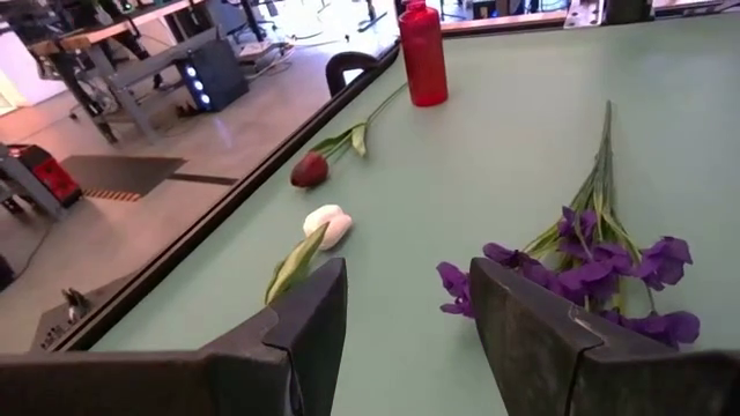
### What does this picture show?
A gripper's two dark fingers reach over a green table holding artificial-looking purple, red and white flowers and a red bottle, with a workspace in the background.

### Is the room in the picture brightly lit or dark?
The room is brightly lit.

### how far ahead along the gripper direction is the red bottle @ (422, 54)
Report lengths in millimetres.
413 mm

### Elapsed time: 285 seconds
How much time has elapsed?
The elapsed time is 285 seconds.

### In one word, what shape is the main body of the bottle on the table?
Cylindrical

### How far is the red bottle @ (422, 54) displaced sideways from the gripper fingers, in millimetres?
right by 50 mm

